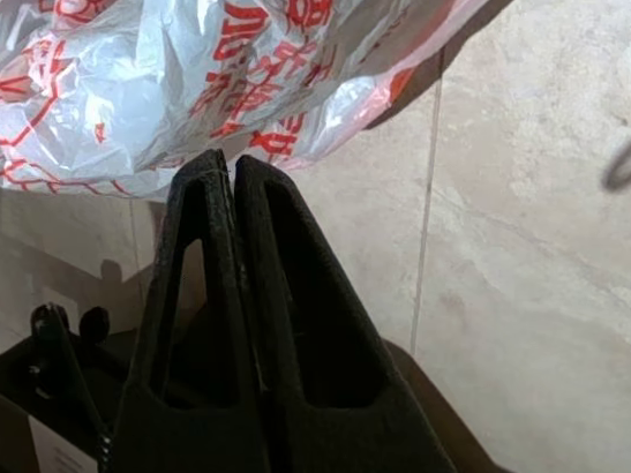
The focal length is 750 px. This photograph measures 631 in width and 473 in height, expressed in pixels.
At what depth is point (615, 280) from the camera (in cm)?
51.8

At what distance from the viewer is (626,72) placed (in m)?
0.457

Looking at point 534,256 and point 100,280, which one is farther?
point 100,280

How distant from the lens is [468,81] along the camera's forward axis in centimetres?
51.1

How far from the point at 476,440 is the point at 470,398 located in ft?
0.128

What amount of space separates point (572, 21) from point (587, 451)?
0.308m

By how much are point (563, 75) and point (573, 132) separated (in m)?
0.035

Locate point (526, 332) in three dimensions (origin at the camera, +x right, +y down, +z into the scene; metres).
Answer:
(0.144, 0.068, 0.572)

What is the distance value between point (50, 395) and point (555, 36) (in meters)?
0.406

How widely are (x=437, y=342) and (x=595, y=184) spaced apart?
0.609 feet

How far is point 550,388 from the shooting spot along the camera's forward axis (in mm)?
581

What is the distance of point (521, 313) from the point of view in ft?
1.857

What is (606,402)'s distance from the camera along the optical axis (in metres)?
0.561

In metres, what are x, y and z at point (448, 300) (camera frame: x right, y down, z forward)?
(0.095, 0.048, 0.597)

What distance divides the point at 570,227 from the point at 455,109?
0.105m

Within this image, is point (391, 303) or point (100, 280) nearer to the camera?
point (391, 303)

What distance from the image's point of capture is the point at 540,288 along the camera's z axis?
0.549 meters

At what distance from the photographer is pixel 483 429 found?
63.2 cm

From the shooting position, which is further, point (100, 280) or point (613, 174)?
point (100, 280)

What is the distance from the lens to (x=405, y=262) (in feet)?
1.981

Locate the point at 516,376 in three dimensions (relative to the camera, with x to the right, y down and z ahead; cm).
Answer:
(14.2, 10.3, 59.3)
